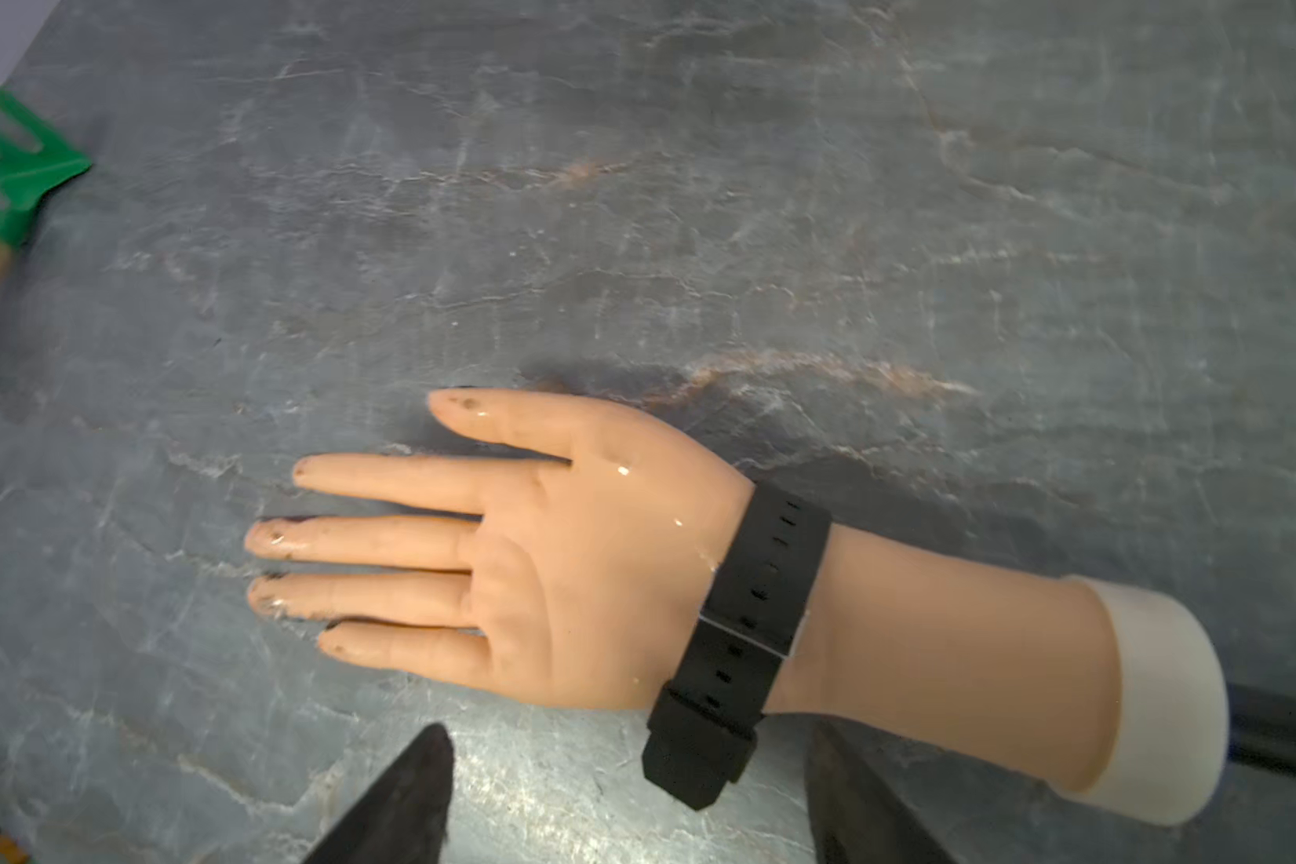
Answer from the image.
<question>How much jaw opening does the black watch at (x=706, y=714) require? (in m)</question>
<answer>0.02</answer>
